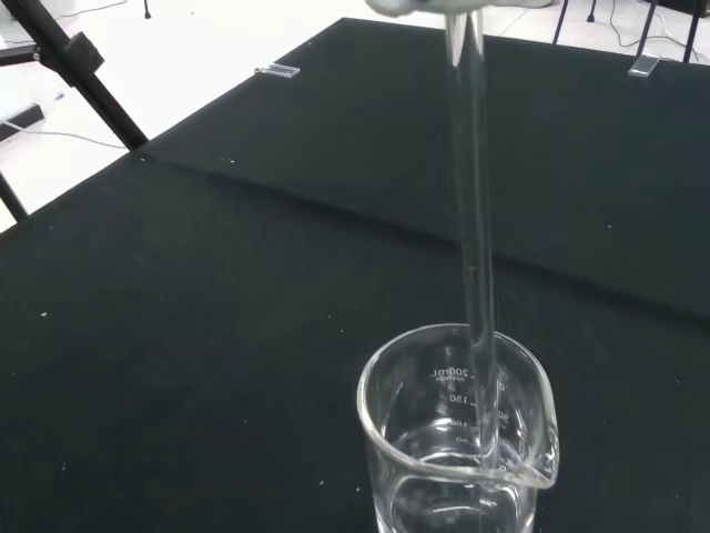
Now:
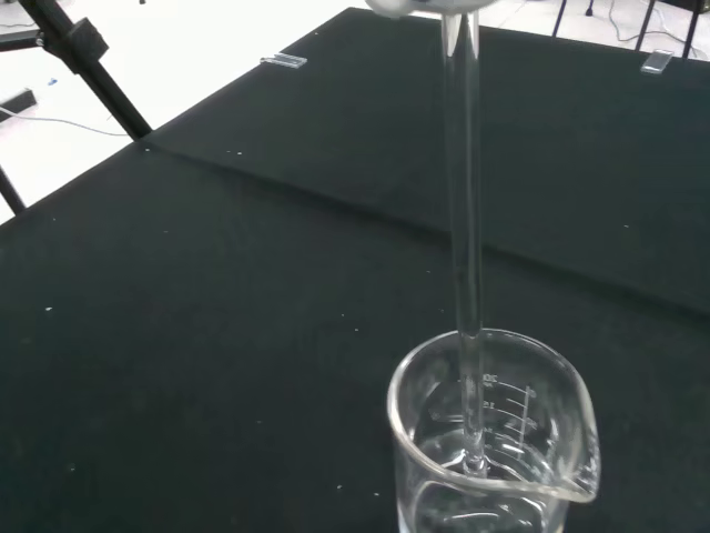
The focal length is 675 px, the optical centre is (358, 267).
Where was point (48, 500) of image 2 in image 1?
[39, 499]
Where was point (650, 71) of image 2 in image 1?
[637, 74]
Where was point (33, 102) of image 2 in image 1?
[41, 117]
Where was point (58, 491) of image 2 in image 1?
[49, 490]
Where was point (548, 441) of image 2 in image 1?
[518, 433]
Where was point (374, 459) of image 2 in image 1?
[356, 456]
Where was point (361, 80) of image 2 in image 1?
[352, 88]
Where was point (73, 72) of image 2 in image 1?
[69, 85]
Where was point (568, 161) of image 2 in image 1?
[554, 164]
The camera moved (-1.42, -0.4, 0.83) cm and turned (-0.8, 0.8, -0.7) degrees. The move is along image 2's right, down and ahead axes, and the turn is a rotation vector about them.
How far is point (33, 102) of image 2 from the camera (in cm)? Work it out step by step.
In image 1: (41, 117)
Lens distortion: small
Corrected for the turn = (41, 117) rotated by (0.8, -0.8, 0.7) degrees = (30, 102)
Disparity in x = 30 - 33 = -3 px, too small to triangulate
Depth by eye ≈ 232.1 cm
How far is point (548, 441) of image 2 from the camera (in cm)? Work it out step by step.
In image 1: (518, 433)
Lens distortion: small
Corrected for the turn = (518, 433) rotated by (0.8, -0.8, 0.7) degrees = (506, 424)
Disparity in x = 506 - 548 = -42 px
Pixels from centre = 506 - 358 = 148 px
Depth = (focal length * move right - pixels from centre * move ahead) / disparity = (675 * (-1.42) - 148 * 0.83) / (-42) = (-958.5 - 122.84) / (-42) = -1081.34 / (-42) = 25.7 cm
